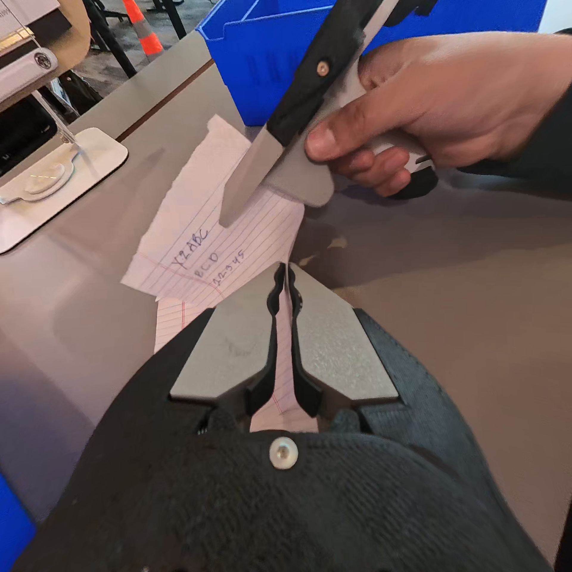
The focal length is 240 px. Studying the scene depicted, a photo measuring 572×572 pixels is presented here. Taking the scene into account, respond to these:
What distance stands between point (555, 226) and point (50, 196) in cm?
57.4

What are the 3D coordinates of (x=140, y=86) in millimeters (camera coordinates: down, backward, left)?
(-384, -461, 280)

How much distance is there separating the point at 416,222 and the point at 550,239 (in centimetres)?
9.1

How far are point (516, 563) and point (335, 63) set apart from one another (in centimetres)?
16.6

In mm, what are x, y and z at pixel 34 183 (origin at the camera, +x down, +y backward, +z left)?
(-150, -353, 371)

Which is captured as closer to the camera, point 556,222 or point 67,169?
point 556,222

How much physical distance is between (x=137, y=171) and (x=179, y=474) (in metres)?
0.39

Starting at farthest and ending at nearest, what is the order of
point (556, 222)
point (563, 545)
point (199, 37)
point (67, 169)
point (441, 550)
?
point (199, 37) → point (67, 169) → point (556, 222) → point (563, 545) → point (441, 550)

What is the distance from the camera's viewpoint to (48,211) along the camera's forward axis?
32.9 centimetres

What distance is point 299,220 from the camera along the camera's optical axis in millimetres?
171

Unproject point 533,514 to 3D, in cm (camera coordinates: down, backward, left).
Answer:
(11.6, -12.1, -12.5)

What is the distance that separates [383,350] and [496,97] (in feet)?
0.51

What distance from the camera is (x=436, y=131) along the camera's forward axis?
0.464 ft

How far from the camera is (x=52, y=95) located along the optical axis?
1.76 m

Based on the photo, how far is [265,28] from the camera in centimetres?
22.0

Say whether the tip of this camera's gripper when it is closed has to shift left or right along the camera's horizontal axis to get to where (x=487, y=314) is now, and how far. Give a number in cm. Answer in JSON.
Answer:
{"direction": "right", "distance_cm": 14.0}

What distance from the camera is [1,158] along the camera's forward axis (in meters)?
1.31

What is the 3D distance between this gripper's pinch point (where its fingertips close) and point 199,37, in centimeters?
65.5

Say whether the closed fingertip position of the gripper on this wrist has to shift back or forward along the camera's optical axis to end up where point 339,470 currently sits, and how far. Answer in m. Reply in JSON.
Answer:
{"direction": "back", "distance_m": 0.105}

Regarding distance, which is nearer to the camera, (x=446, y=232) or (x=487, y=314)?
(x=487, y=314)

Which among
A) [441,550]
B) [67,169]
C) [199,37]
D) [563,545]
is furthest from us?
[199,37]

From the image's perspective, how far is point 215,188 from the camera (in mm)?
158

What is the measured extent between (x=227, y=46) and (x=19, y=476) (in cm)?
41.7

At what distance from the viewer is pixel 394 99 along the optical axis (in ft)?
0.41

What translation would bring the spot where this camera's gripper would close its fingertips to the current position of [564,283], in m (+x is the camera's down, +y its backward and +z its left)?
(0.013, -0.012, -0.191)

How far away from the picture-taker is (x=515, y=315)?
162 millimetres

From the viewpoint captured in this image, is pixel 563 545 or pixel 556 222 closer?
pixel 563 545
